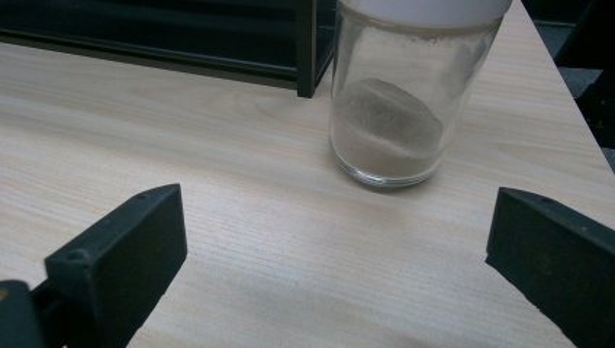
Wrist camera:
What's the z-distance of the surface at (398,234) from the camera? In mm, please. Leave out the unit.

166

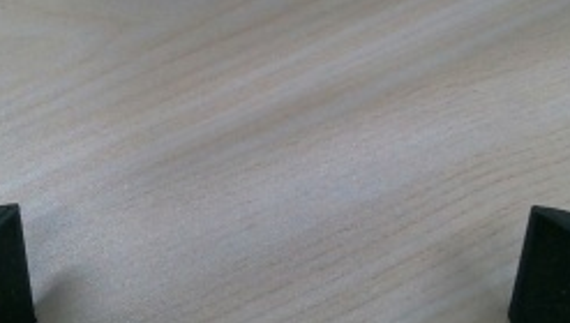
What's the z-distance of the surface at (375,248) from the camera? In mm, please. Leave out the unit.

132

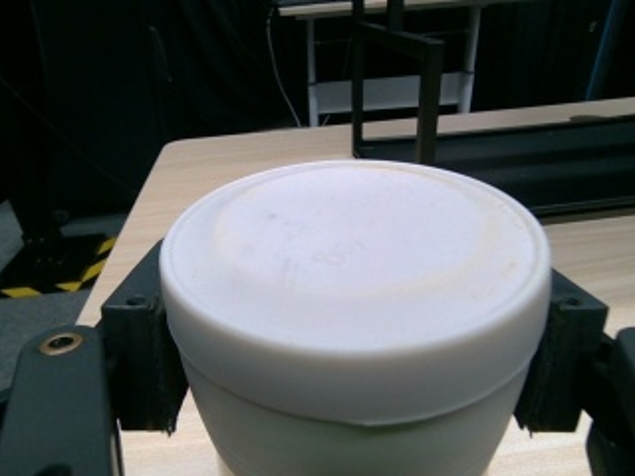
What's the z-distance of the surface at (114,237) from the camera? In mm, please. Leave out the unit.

1567

